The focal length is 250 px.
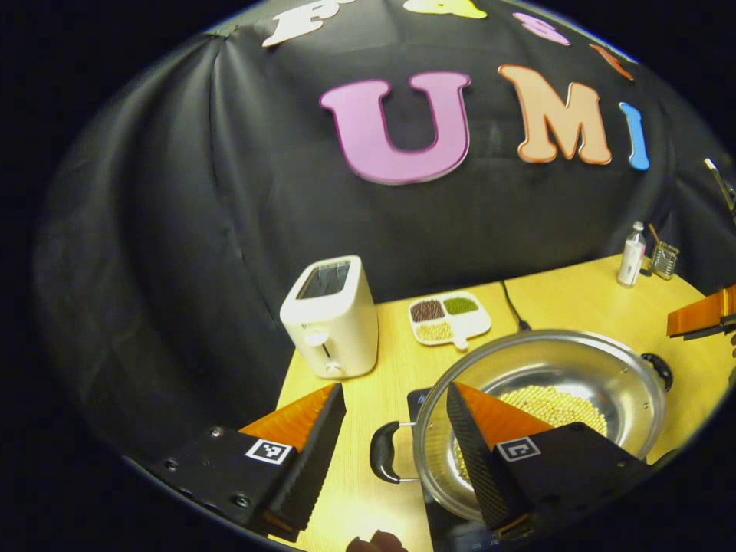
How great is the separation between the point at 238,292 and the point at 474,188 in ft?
2.15

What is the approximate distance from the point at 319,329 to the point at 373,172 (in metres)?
0.38

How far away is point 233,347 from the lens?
56.8 cm

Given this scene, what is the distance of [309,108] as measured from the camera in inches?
16.33

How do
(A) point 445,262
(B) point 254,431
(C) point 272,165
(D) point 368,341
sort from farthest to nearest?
(A) point 445,262, (C) point 272,165, (D) point 368,341, (B) point 254,431

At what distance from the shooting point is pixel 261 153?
0.48 m

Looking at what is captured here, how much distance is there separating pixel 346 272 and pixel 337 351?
0.16 metres

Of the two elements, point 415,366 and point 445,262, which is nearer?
point 415,366

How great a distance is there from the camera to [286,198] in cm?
54.0

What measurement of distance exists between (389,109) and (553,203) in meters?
0.47

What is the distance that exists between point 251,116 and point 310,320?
0.56m

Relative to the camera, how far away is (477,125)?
39.0cm

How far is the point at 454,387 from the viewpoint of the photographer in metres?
0.13

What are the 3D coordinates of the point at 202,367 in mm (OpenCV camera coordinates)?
(-418, 250, 462)

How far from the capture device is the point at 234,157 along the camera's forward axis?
47.7cm

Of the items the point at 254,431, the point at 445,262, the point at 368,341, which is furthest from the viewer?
the point at 445,262

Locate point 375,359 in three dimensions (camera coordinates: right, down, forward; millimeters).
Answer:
(10, 166, 408)

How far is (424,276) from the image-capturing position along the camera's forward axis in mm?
618

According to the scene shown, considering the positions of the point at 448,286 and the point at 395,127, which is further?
the point at 448,286

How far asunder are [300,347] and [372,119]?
20.47 inches

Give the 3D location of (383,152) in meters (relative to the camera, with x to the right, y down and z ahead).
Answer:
(0.027, -0.298, 0.462)

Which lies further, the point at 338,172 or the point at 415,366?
the point at 338,172

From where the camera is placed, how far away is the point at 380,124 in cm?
42.5
